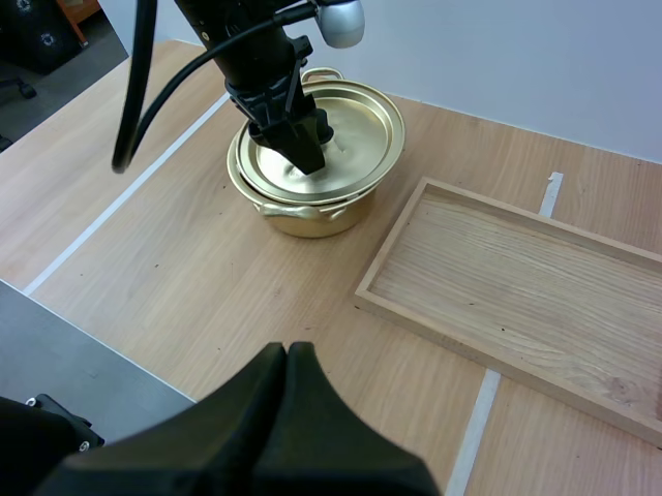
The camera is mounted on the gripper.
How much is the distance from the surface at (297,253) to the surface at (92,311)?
approximately 211 millimetres

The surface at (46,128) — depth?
approximately 568 millimetres

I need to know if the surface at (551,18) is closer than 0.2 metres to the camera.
no

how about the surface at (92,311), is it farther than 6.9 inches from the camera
yes

